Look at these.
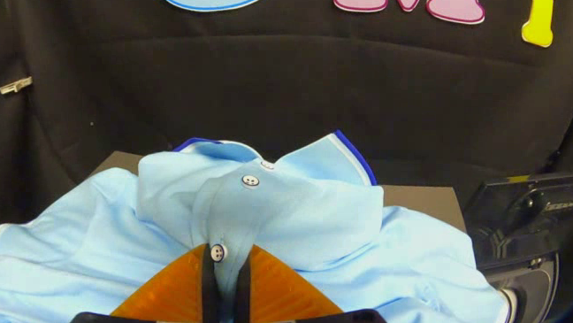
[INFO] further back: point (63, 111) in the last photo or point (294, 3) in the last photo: point (63, 111) in the last photo
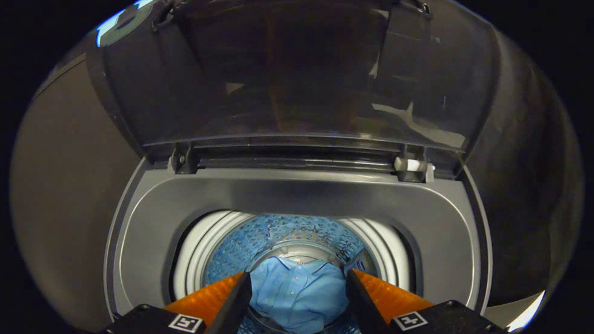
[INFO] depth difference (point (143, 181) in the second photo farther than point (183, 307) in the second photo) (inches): 3.8
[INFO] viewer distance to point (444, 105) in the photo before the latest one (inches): 25.8
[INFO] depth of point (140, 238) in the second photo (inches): 5.4
